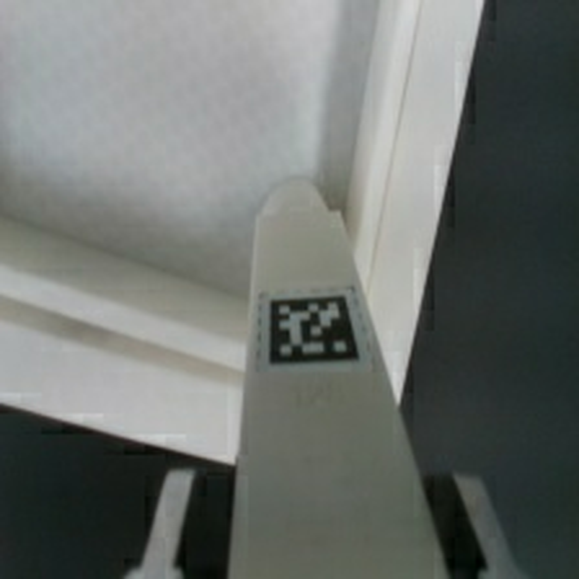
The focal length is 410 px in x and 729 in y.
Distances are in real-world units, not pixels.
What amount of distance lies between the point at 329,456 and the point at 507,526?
0.663 ft

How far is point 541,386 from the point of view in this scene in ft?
0.682

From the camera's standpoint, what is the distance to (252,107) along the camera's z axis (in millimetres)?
168

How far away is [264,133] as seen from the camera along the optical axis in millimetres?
170

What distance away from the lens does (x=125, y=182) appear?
0.557 ft

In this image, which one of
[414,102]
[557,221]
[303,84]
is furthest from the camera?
[557,221]

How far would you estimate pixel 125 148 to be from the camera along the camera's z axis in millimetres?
167

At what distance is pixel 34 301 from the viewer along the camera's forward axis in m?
0.149

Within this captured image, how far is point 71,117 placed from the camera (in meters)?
0.163

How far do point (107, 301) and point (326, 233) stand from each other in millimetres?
85

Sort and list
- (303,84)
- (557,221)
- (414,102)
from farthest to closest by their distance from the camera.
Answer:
(557,221) > (303,84) > (414,102)

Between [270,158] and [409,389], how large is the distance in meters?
0.094

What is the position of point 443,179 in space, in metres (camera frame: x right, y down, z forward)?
(0.055, -0.022, 0.149)

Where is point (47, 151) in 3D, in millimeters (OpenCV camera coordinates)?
(-99, -30, 165)

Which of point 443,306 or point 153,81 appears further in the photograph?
point 443,306

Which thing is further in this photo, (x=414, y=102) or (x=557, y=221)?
(x=557, y=221)

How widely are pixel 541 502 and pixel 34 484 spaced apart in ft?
0.861

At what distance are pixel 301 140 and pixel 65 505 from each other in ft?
0.500

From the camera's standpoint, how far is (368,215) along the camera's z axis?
6.00 inches

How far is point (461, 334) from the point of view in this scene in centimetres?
19.8

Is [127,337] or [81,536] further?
[81,536]

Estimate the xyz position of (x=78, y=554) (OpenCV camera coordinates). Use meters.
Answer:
(-0.109, 0.077, 0.208)

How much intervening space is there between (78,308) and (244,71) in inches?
3.17
